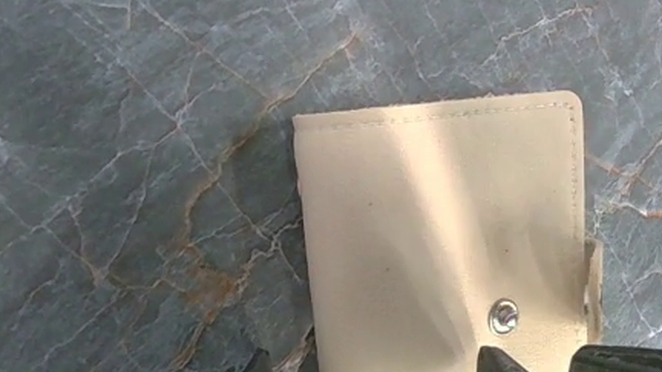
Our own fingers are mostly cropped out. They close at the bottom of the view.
> How far must I push the gripper forward so the fingertips line up with the little silver snap, in m?
0.015
> Should the jaws be shifted right to match up with the little silver snap? (yes/no)
yes
> Which way must you shift to be aligned with the card holder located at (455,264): left or right?
right
> How far to go forward till I'm level with the card holder, in m?
0.018
